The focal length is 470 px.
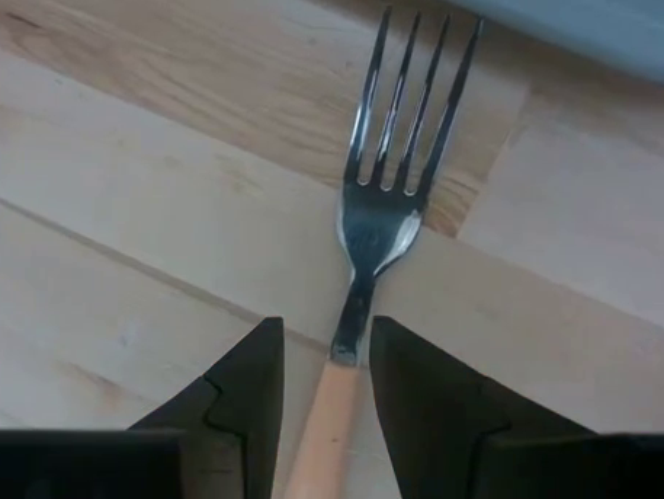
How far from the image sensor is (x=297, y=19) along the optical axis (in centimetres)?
12.5

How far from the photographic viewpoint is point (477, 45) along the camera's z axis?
0.404 feet

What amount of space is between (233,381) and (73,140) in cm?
10.4

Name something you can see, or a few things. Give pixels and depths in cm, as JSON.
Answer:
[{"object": "fork", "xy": [375, 207], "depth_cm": 13.2}, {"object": "tray", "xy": [629, 31], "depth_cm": 10.0}, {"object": "pale wooden tabletop", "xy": [34, 178], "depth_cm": 13.8}]

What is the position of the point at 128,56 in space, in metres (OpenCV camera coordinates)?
(-0.058, -0.055, 0.129)

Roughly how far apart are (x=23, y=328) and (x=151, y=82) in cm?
9.3

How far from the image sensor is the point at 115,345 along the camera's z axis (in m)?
0.147

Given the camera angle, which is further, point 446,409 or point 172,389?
point 172,389

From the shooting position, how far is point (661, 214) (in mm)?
129

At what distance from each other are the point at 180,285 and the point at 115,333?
29 millimetres

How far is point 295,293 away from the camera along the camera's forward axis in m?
0.139

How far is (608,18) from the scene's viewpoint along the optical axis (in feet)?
0.327

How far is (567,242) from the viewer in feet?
0.432

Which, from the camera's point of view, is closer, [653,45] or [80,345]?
[653,45]

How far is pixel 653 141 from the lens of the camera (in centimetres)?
12.6

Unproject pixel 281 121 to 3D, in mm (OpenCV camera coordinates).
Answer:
(-14, -35, 130)

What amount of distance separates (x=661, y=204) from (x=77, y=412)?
7.30 inches
